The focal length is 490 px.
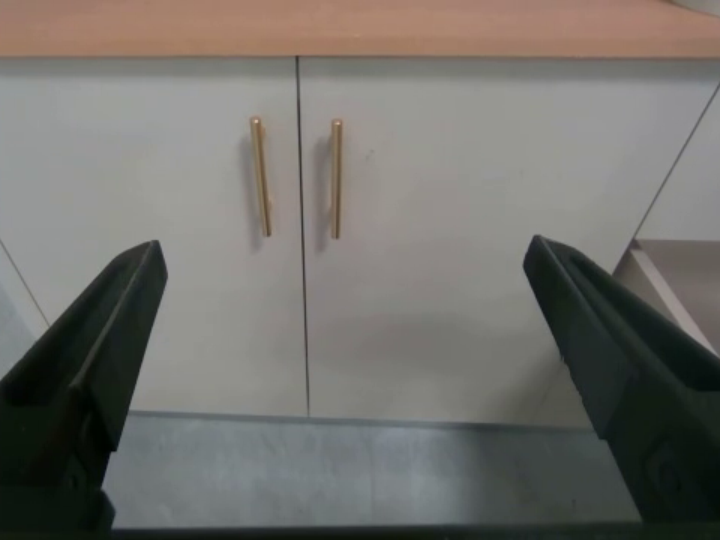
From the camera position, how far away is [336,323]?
753 mm

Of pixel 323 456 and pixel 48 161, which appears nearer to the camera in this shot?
pixel 48 161

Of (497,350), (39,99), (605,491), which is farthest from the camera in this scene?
(605,491)

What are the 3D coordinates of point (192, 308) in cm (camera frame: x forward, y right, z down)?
(71.4, -25.1, 5.7)

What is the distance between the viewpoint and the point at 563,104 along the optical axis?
0.518 m

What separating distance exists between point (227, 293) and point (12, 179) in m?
0.302

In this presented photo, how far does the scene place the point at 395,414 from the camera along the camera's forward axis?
0.958 metres

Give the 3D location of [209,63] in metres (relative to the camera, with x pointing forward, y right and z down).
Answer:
(0.465, -0.146, -0.200)

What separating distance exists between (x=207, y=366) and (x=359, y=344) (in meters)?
0.263

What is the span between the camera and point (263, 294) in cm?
70.2

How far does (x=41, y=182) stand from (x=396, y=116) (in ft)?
1.374

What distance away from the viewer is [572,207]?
0.615 meters

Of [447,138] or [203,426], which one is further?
[203,426]

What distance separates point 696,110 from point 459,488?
0.765 m

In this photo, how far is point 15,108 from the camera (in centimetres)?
48.3

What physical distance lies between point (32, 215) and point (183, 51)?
310 mm

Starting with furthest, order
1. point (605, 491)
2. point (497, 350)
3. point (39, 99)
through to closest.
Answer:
point (605, 491) > point (497, 350) > point (39, 99)

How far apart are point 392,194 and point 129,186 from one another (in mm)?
311

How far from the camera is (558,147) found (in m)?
0.556

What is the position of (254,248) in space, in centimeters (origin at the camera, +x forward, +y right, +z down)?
(63.8, -14.0, -2.8)

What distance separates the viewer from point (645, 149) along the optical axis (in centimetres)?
56.4

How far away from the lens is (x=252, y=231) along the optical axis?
619mm

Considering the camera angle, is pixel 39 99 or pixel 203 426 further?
pixel 203 426
